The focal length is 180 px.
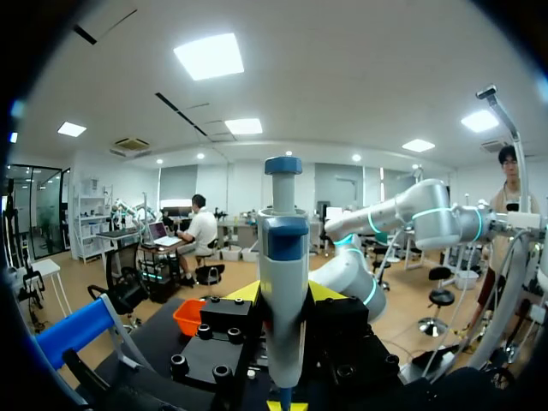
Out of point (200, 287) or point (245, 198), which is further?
point (245, 198)

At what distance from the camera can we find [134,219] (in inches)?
83.60

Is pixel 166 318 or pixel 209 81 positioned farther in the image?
pixel 209 81

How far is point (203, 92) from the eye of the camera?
1.748m

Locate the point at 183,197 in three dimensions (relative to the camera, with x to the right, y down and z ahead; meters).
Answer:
(-3.218, -0.540, 5.322)

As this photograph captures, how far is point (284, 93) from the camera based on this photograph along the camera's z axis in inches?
77.64

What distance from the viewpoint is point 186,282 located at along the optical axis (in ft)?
7.726

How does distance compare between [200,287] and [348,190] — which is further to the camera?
[348,190]

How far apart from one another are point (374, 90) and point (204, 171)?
516.4 centimetres

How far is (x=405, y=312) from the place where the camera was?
62.24 inches

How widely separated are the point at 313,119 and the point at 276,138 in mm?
1152

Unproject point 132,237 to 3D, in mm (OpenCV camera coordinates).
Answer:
(-2727, 432, 2461)

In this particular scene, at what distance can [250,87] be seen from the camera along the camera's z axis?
5.918ft

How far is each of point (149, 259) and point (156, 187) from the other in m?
4.397

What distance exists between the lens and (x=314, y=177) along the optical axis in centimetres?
543.9

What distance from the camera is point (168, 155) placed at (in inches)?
151.96

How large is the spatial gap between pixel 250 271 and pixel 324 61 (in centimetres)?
336.8
